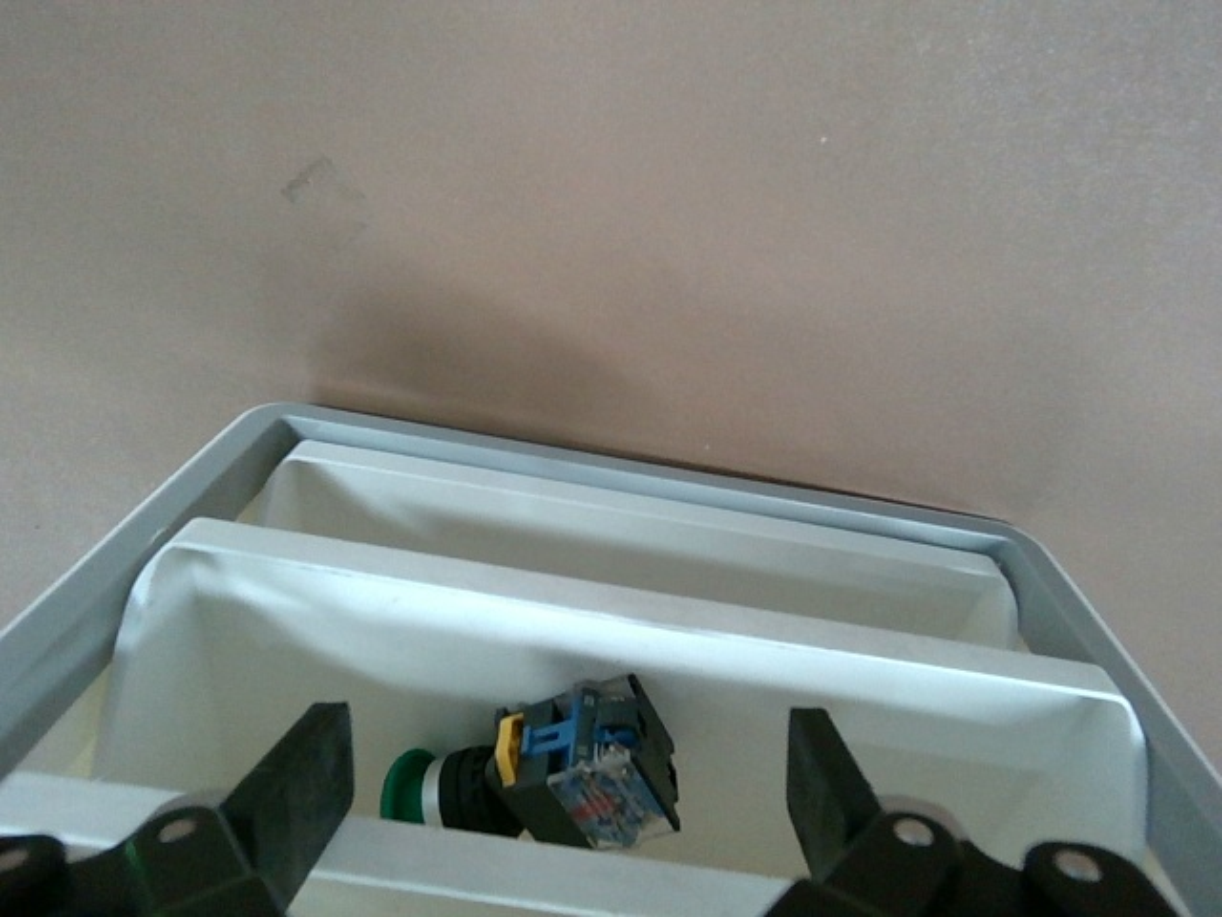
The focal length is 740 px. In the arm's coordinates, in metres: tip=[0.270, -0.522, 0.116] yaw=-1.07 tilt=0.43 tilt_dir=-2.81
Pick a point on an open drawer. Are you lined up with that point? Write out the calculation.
Open drawer: pixel (631, 503)
Where the gripper would land: (586, 639)
Offset right in the image ≈ 0.008 m
Offset up in the image ≈ -0.002 m
Image right, in the arm's axes = (cos(yaw), sin(yaw)) = (cos(-1.07), sin(-1.07)) = (0.480, -0.877)
Image up, in the arm's axes = (-sin(yaw), cos(yaw)) = (0.877, 0.480)
Move = offset right × image right + offset up × image up = 0.008 × (0.480, -0.877) + (-0.002) × (0.877, 0.480) = (0.002, -0.008) m
Goal = tip + move = (0.270, -0.522) + (0.002, -0.008) = (0.272, -0.530) m
Length of the move = √(0.002² + (-0.008)²) = 0.008 m
Lined up (within 0.02 m)? 0.008 < 0.02, so yes
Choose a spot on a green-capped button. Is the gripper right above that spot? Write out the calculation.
Green-capped button: pixel (571, 763)
Where the gripper would land: (586, 639)
Offset right in the image ≈ -0.003 m
Offset up in the image ≈ -0.024 m
Image right, in the arm's axes = (cos(yaw), sin(yaw)) = (cos(-1.07), sin(-1.07)) = (0.480, -0.877)
Image up, in the arm's axes = (-sin(yaw), cos(yaw)) = (0.877, 0.480)
Move = offset right × image right + offset up × image up = -0.003 × (0.480, -0.877) + (-0.024) × (0.877, 0.480) = (-0.022, -0.009) m
Goal = tip + move = (0.270, -0.522) + (-0.022, -0.009) = (0.248, -0.531) m
Length of the move = √((-0.022)² + (-0.009)²) = 0.024 m
Lined up (within 0.02 m)? 0.024 ≥ 0.02, so no
